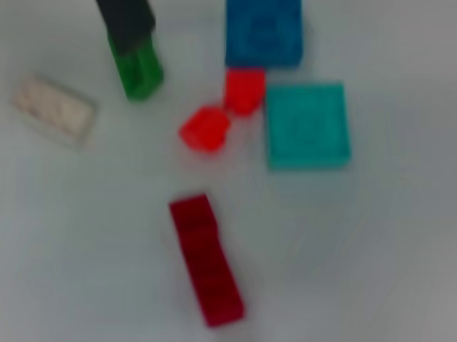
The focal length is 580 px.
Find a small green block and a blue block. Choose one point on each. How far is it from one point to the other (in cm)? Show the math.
Small green block: at (140, 70), depth ≈ 23.9 cm
Blue block: at (263, 15), depth ≈ 24.8 cm
Offset across the image ≈ 5.8 cm
Depth offset = 24.8 − 23.9 = 0.9 cm
Distance = √(offset across the image² + depth offset²) = √(5.8² + 0.9²) = 5.9 cm
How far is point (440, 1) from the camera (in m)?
0.259
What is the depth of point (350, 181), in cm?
24.1
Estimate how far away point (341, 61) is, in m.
0.254
